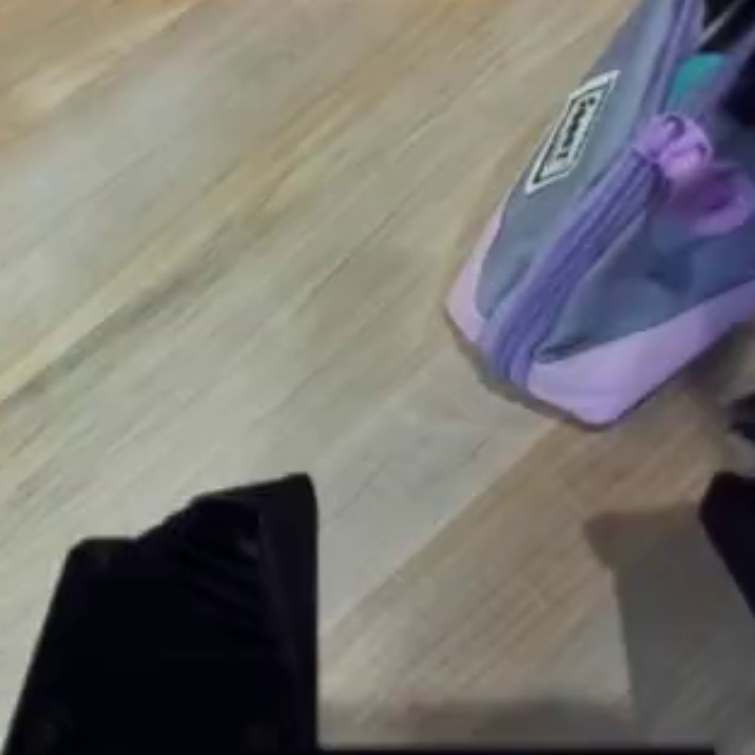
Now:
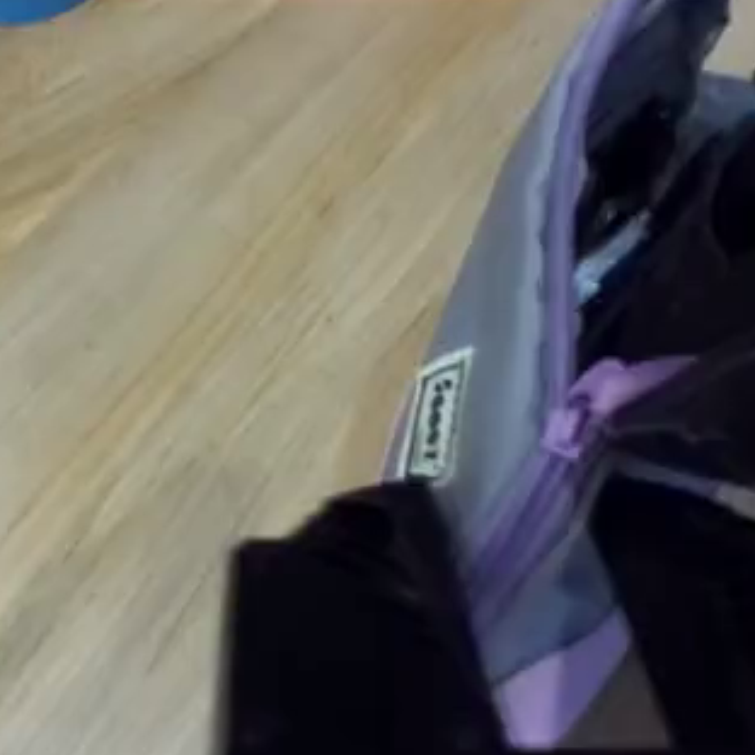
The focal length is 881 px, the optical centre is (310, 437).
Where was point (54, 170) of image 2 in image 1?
out of view
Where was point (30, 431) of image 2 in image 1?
[233, 119]
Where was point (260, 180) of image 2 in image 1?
out of view
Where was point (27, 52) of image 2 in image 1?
out of view
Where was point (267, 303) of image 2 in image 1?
[450, 44]
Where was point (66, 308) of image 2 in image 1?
[278, 25]
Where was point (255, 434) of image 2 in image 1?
[418, 150]
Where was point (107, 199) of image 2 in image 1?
out of view
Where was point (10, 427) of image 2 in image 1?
[218, 113]
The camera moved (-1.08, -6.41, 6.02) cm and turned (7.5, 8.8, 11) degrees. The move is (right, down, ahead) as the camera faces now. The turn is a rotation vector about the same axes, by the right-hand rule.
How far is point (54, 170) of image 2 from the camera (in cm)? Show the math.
Same point in image 1: out of view, so can't triangulate
Depth: about 33.6 cm
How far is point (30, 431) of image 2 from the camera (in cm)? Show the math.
Same point in image 1: (233, 119)
Lens distortion: small
Corrected for the turn = (233, 119) rotated by (-7.5, -8.8, -11) degrees = (51, 269)
Parallax in y = 269 - 431 = -162 px
Pixels from centre = 269 - 437 = -168 px
Depth = (focal length * move down - pixels from centre * move ahead) / parallax = (881 * (-6.41) - (-168) * 6.02) / (-162) = (-5647.21 - (-1011.36)) / (-162) = -4635.85 / (-162) = 28.6 cm
